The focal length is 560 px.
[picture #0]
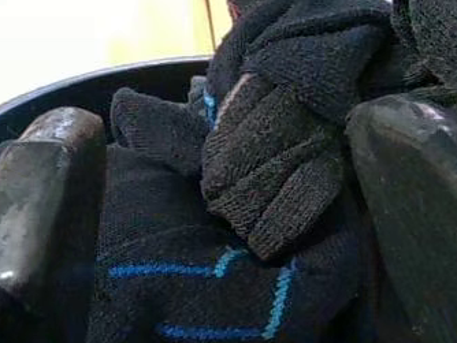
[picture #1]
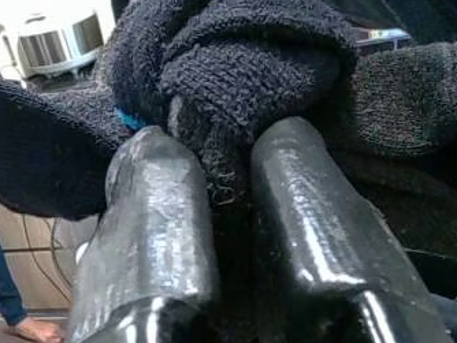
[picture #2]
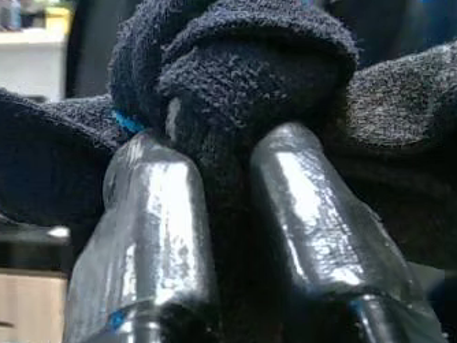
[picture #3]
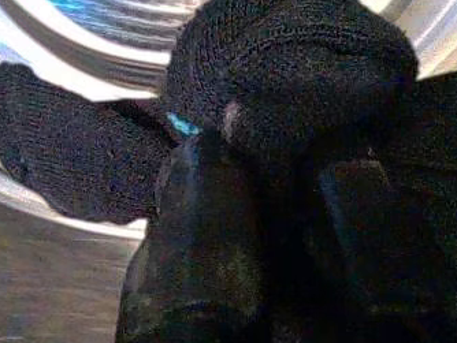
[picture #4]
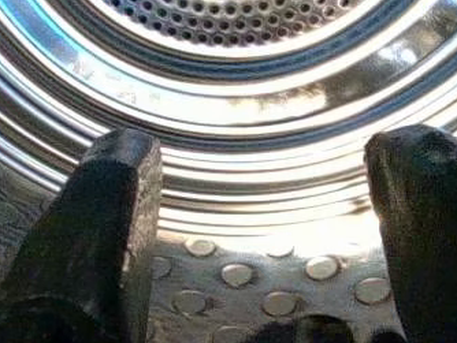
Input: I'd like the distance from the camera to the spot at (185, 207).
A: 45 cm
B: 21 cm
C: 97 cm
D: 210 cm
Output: A
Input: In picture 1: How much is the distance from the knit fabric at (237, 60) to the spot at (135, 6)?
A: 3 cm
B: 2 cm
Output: A
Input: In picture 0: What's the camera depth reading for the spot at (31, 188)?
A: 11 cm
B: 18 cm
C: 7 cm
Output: C
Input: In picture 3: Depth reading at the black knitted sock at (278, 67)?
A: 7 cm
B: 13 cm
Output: A
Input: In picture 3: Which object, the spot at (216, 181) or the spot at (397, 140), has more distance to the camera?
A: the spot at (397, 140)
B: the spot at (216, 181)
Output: A
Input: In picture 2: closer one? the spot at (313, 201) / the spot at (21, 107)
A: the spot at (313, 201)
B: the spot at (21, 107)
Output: A
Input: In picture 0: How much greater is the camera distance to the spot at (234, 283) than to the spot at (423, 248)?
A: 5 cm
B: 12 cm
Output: A
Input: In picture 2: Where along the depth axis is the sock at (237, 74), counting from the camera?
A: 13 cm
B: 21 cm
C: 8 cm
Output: C
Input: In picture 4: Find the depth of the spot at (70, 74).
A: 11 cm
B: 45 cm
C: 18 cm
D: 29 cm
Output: B
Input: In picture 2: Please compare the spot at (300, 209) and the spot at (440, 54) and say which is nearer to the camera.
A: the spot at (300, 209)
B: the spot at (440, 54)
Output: A
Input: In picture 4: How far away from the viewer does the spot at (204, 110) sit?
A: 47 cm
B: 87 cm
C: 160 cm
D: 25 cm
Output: A
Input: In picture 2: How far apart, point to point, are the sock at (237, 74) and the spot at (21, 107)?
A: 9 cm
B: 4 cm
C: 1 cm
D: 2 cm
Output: B
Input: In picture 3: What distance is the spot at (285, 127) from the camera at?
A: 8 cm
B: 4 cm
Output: A
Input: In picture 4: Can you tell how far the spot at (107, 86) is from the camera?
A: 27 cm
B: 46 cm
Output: B
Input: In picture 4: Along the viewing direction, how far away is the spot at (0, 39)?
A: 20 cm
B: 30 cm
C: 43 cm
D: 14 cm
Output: C
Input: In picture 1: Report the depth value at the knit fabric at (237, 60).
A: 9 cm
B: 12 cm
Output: A
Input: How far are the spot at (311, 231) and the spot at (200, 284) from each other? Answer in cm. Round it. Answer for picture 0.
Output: 3 cm
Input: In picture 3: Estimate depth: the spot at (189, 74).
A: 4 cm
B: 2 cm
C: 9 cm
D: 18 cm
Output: C
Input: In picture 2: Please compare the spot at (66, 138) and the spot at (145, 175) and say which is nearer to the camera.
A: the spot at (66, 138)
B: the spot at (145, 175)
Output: B
